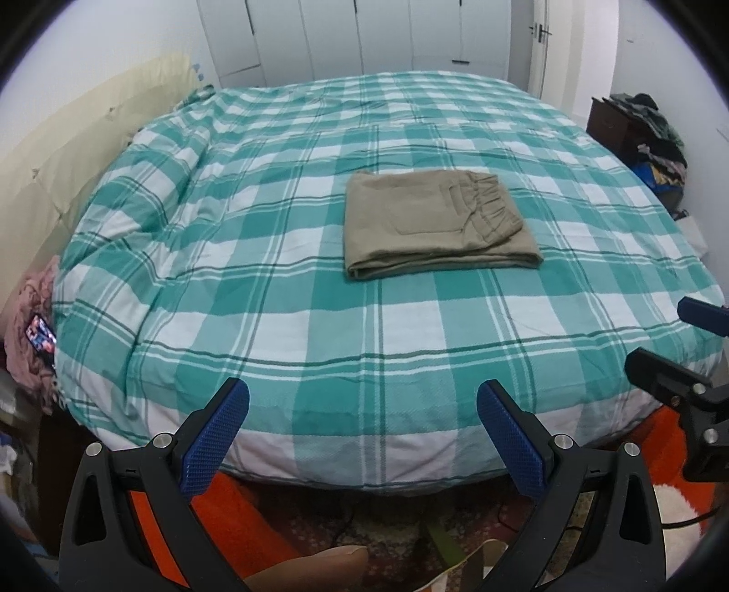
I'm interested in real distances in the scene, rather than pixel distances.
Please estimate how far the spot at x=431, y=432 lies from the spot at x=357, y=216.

34.4 centimetres

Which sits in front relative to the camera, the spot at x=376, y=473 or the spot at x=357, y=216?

The spot at x=376, y=473

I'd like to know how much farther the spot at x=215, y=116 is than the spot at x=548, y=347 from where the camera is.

54.2 centimetres

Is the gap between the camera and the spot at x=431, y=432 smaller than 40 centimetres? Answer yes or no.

Yes

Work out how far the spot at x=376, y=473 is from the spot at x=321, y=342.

17.5 centimetres

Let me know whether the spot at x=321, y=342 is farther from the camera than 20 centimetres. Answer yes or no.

Yes

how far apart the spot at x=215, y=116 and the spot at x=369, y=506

142.4 centimetres

